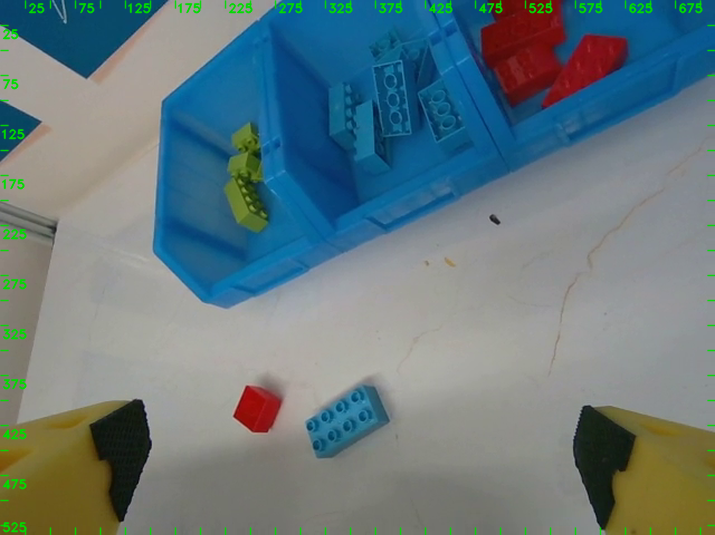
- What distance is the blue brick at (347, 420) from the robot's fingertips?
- Around 0.259 m.
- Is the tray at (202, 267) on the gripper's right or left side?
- Left.
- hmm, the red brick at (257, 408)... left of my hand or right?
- Left.
